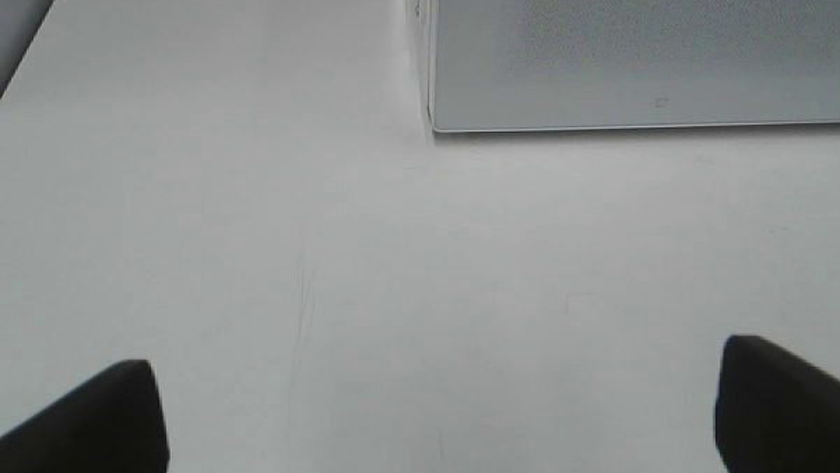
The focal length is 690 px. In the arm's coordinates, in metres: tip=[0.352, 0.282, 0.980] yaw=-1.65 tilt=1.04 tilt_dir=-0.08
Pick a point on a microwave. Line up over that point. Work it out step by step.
Microwave: at (554, 24)
Where the gripper would land: below the picture
Offset right in the picture ≈ 0.077 m
Offset up in the picture ≈ 0.343 m
Picture right, in the arm's axes = (cos(yaw), sin(yaw)) = (cos(-1.65), sin(-1.65)) = (-0.079, -0.997)
Picture up, in the arm's axes = (-sin(yaw), cos(yaw)) = (0.997, -0.079)
Move = offset right * picture right + offset up * picture up = 0.077 * (-0.079, -0.997) + 0.343 * (0.997, -0.079) = (0.336, -0.104) m
Goal = tip + move = (0.352, 0.282) + (0.336, -0.104) = (0.688, 0.178) m
Distance to move = sqrt(0.336^2 + (-0.104)^2) = 0.352 m
Lined up before the move (within 0.02 m)? 0.352 >= 0.02, so no
